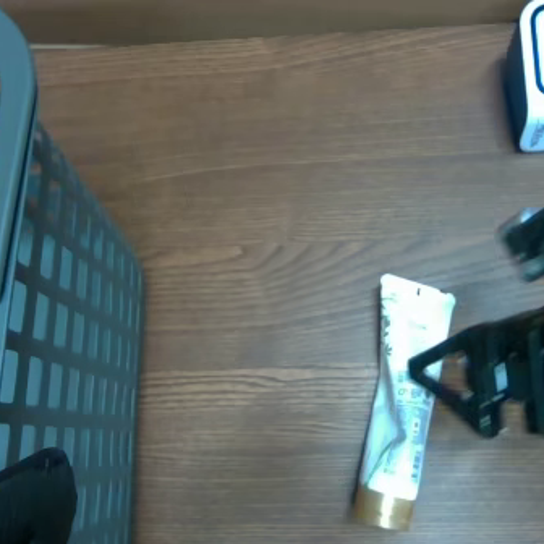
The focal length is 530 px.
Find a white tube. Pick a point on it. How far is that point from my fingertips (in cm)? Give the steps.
Where the fingertips would meet: pixel (335, 479), depth: about 9.5 cm
White tube: pixel (415, 305), depth: about 47.2 cm
Ahead = object depth - fingertip depth = 47.2 - 9.5 = 37.7 cm
Right of the fingertips: about 6.7 cm
Down from the fingertips: about -2.3 cm
Total distance = sqrt(ahead^2 + right^2 + down^2) = sqrt(37.7^2 + 6.7^2 + (-2.3)^2) = 38.4 cm
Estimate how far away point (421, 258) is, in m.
0.516
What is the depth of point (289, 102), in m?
0.569
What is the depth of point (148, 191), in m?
0.549
